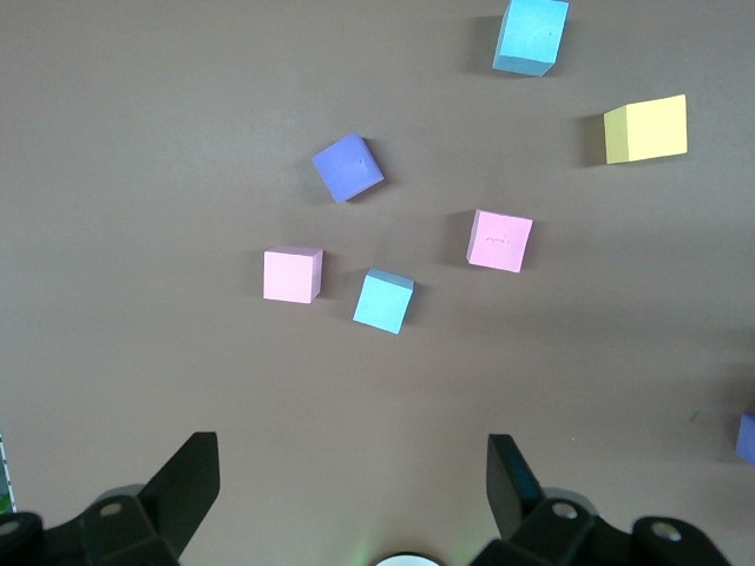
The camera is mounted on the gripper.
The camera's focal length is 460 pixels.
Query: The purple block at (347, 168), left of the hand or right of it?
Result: left
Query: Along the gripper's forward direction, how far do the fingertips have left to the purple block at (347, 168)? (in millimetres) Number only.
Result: 384
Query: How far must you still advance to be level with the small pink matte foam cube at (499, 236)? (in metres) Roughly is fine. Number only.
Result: 0.38
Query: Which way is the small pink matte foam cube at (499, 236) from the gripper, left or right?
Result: right
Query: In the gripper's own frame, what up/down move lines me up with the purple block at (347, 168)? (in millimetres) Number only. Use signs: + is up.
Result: 169
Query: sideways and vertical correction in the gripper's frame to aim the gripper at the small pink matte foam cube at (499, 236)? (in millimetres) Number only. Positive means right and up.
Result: [148, 90]
